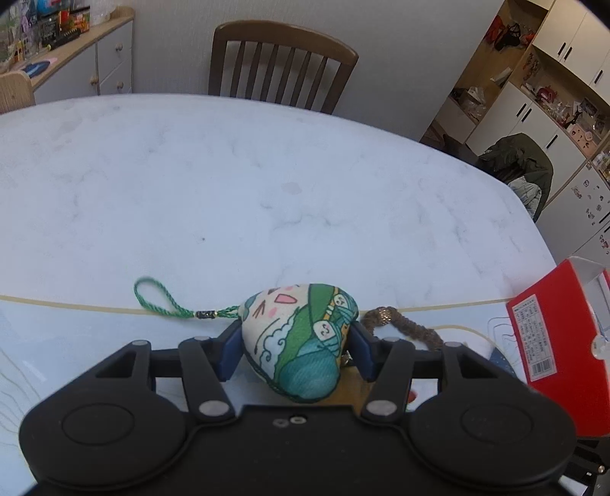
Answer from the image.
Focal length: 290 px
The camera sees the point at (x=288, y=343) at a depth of 12.0 cm.
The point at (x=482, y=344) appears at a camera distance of 24.4 cm.
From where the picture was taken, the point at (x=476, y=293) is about 28.0 cm away.
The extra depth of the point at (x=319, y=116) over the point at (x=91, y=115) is 11.6 cm.
